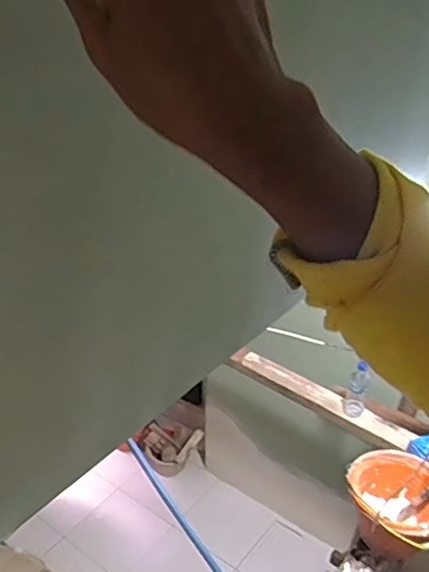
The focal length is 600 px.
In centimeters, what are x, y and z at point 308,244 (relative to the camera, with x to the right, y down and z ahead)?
(4.8, -2.1, 31.5)

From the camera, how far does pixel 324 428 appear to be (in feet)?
8.60

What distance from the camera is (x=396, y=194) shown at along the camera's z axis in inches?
12.33

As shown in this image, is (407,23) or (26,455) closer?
(26,455)

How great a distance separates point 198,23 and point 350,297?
0.16 meters

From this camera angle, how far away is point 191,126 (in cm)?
27.8

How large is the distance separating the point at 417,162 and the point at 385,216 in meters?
0.85

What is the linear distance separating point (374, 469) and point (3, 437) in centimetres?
157.9

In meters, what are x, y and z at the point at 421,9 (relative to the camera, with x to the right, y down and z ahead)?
(0.261, -0.348, 0.795)

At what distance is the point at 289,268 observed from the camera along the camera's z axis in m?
0.34

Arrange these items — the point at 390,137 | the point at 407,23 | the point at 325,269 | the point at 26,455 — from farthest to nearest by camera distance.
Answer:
1. the point at 390,137
2. the point at 407,23
3. the point at 26,455
4. the point at 325,269

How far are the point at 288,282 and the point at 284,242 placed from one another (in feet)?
0.10

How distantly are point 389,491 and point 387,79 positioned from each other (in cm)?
130.1

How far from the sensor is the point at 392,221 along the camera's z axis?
30.6 centimetres

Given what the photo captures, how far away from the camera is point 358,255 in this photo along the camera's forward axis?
0.30 metres

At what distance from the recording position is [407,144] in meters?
1.05

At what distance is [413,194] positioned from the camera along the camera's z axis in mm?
326

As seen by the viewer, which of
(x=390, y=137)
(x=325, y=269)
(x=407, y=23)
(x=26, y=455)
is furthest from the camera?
(x=390, y=137)

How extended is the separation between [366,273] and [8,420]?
294mm

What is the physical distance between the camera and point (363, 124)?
41.11 inches

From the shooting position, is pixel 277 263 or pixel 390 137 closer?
pixel 277 263

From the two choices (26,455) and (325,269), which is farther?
(26,455)

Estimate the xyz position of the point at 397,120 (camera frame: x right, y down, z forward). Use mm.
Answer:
(296, -266, 1008)
